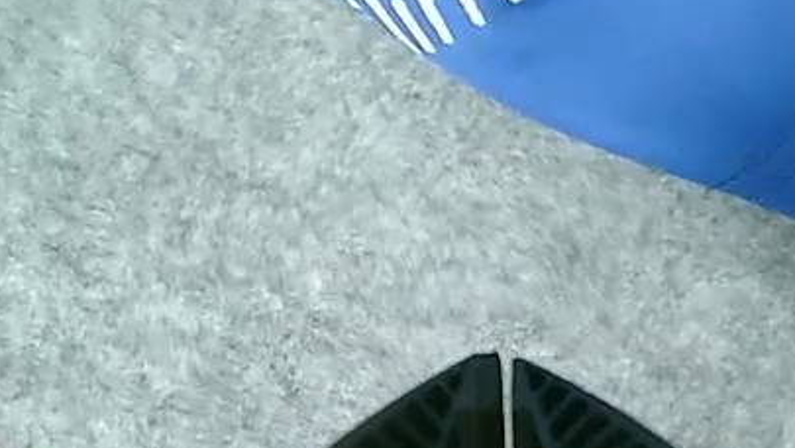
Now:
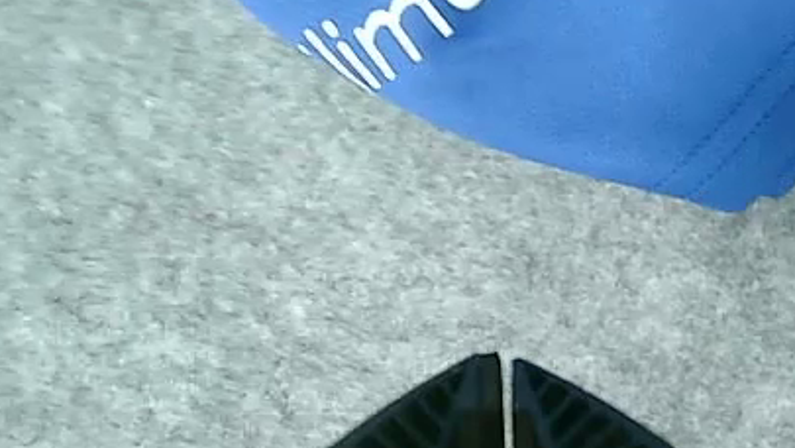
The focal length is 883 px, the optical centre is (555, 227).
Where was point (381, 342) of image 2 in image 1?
[402, 325]
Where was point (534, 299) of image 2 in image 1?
[574, 293]
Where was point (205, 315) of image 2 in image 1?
[214, 279]
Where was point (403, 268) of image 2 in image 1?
[434, 248]
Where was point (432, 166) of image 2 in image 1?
[477, 141]
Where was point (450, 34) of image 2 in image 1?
[518, 0]
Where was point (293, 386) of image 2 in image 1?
[301, 362]
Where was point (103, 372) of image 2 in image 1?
[98, 330]
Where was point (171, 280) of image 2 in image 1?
[182, 238]
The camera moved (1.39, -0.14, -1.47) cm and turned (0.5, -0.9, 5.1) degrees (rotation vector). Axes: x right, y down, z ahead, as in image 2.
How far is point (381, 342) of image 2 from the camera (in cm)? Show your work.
In image 1: (402, 325)
Lens distortion: small
Corrected for the turn = (402, 325) rotated by (-0.5, 0.9, -5.1) degrees = (426, 345)
Parallax in x = 426 - 381 = 45 px
Pixels from centre = 426 - 555 = -129 px
Depth = (focal length * move right - pixels from centre * move ahead) / parallax = (883 * 1.39 - (-129) * (-1.47)) / 45 = (1227.37 - 189.63) / 45 = 1037.74 / 45 = 23.1 cm
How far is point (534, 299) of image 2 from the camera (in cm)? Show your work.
In image 1: (574, 293)
Lens distortion: small
Corrected for the turn = (574, 293) rotated by (-0.5, 0.9, -5.1) degrees = (594, 298)
Parallax in x = 594 - 534 = 60 px
Pixels from centre = 594 - 555 = 39 px
Depth = (focal length * move right - pixels from centre * move ahead) / parallax = (883 * 1.39 - 39 * (-1.47)) / 60 = (1227.37 - (-57.33)) / 60 = 1284.7 / 60 = 21.4 cm
